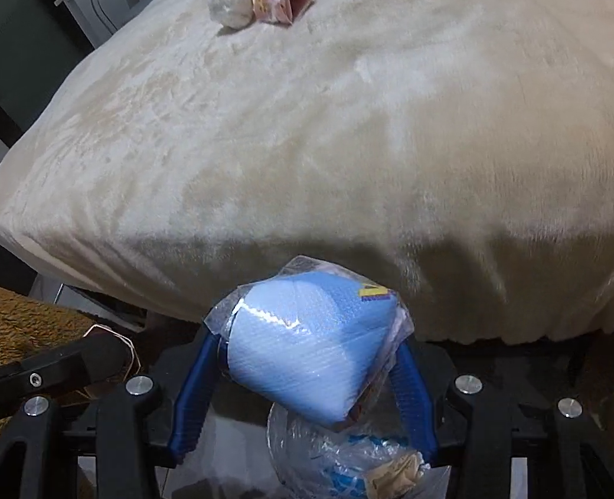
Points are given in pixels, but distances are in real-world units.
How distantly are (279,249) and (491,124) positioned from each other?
126 mm

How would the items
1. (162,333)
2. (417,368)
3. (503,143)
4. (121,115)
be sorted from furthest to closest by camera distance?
(162,333) → (121,115) → (503,143) → (417,368)

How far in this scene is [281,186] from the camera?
18.8 cm

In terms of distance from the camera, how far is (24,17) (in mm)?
945

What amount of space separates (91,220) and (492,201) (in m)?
0.275

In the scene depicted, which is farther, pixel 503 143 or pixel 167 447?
pixel 503 143

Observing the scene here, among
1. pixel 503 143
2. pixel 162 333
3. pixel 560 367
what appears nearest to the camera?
pixel 503 143

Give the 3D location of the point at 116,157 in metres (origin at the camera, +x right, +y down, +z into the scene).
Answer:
(-0.162, -0.076, 0.271)

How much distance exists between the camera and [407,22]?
206 millimetres

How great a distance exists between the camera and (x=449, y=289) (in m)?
0.179

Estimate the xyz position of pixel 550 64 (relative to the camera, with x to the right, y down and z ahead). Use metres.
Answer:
(0.135, -0.099, 0.146)

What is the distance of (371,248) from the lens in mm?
172

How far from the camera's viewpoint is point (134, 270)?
26.2 centimetres

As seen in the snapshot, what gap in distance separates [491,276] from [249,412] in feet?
1.845

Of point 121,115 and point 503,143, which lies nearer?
point 503,143

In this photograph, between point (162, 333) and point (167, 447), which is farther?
point (162, 333)

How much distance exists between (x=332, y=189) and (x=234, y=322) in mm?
95

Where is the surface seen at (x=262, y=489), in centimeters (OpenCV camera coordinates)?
(-7.4, 41.5, 52.1)

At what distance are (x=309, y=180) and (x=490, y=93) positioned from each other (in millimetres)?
106

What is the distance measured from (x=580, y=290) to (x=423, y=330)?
0.106 metres

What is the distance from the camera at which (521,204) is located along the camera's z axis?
0.139 m

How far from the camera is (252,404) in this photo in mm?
614

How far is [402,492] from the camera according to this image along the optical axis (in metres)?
0.416
